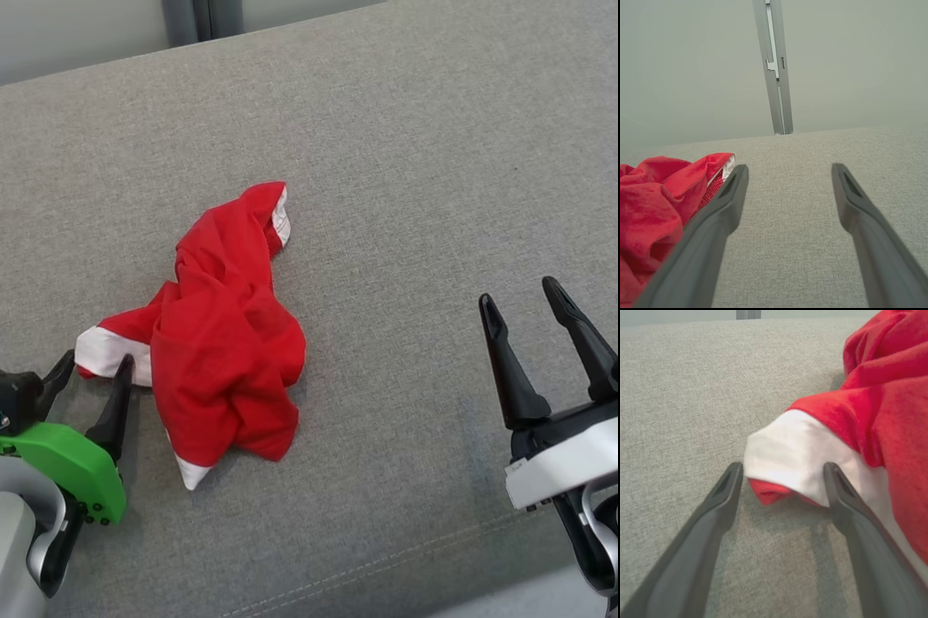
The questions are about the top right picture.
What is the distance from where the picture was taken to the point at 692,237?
0.070m

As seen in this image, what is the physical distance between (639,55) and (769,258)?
0.795 metres

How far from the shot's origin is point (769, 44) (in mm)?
669

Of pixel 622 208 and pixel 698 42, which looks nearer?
pixel 622 208

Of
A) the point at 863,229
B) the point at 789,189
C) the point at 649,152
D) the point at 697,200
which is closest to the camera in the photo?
the point at 863,229

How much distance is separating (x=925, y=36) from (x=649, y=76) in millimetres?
909

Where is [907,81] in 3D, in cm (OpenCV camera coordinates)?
(44.6, -24.3, 67.8)

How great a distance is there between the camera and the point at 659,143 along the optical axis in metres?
0.876

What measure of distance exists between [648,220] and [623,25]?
757 mm

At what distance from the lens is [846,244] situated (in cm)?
22.2

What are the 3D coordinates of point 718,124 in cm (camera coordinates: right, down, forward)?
(-21.1, -11.3, 81.6)

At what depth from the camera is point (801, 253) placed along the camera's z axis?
22.1 cm

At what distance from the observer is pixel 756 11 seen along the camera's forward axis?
24.61 inches

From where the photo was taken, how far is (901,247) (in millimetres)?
63

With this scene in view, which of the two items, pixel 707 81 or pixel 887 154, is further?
pixel 707 81

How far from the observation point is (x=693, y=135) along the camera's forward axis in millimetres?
847

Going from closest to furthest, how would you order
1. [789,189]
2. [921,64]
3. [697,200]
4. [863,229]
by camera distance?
1. [863,229]
2. [697,200]
3. [789,189]
4. [921,64]

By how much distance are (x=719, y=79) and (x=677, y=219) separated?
24.25 inches

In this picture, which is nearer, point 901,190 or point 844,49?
point 901,190

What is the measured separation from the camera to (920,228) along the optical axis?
0.224 m

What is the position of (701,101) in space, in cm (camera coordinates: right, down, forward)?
(-26.1, -19.1, 77.5)

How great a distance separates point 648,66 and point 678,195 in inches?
26.81

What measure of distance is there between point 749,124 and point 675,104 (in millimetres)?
278
